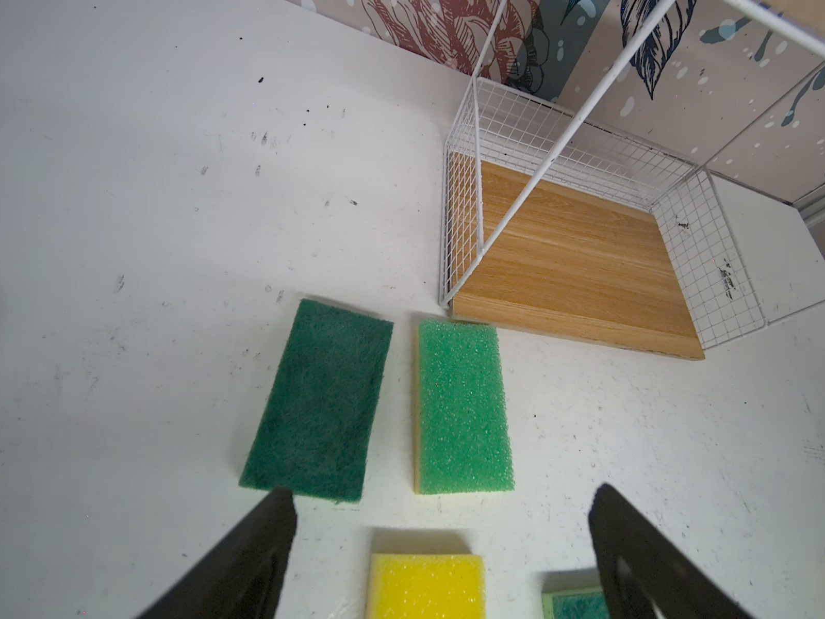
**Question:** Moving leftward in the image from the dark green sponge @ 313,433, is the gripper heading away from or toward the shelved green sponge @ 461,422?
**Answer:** away from

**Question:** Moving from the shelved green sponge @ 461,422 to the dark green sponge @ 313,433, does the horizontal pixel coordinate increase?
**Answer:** no

